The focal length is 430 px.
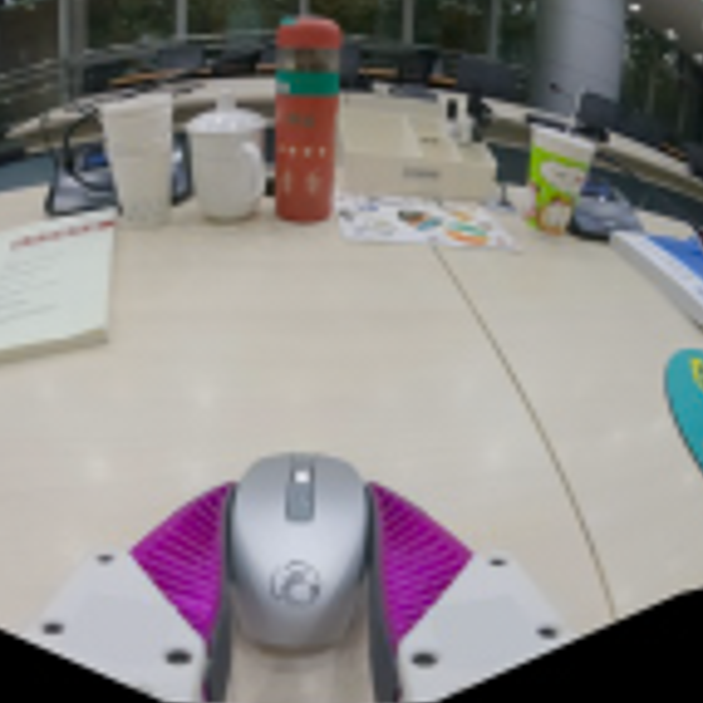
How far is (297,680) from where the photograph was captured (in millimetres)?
135

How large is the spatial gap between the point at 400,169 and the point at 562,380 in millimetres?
361

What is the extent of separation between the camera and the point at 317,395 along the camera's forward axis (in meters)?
0.263

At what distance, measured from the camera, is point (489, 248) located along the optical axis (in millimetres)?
456

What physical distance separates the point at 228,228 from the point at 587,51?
4.230 metres

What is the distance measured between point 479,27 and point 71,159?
5.901 m

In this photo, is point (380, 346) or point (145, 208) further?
point (145, 208)

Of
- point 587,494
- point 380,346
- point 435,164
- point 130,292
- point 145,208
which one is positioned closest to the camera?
point 587,494

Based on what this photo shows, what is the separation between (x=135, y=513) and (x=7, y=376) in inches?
6.29

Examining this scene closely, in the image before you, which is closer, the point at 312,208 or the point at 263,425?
the point at 263,425

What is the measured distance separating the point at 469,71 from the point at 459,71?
0.265 ft

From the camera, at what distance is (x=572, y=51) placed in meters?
2.832

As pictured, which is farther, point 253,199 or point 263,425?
point 253,199

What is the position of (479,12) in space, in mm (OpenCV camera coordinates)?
(1861, -4359, 4108)

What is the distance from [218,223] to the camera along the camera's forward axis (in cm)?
44.1

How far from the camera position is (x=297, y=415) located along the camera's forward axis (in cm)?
24.9

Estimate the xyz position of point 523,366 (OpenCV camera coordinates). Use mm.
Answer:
(129, 12, 304)

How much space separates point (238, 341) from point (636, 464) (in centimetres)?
29.4

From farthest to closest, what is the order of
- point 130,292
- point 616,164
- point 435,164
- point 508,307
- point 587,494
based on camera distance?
point 616,164 → point 435,164 → point 508,307 → point 130,292 → point 587,494

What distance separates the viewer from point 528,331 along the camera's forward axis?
0.339 meters

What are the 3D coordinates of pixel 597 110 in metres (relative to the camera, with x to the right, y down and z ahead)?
(2.192, -1.983, 2.777)

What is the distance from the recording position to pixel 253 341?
296 millimetres

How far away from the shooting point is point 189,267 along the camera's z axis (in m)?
0.364
